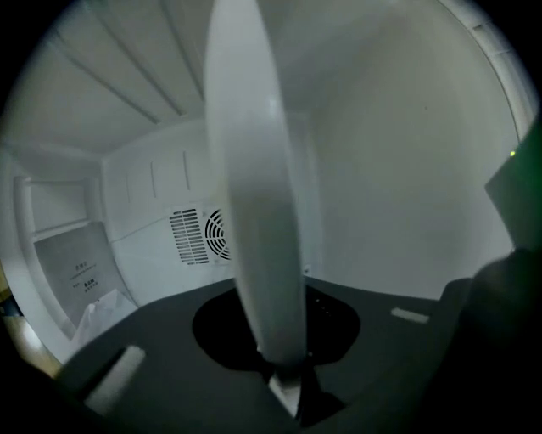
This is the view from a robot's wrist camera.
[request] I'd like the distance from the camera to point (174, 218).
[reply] 5.7 in
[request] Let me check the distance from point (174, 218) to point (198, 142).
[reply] 4.0 in
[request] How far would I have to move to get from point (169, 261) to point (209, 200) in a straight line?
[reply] 4.4 in
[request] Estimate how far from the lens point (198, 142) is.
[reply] 5.2 in
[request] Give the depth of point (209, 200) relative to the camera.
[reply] 5.8 in
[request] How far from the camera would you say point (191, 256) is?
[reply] 6.1 in
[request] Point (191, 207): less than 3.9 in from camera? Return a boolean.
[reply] False
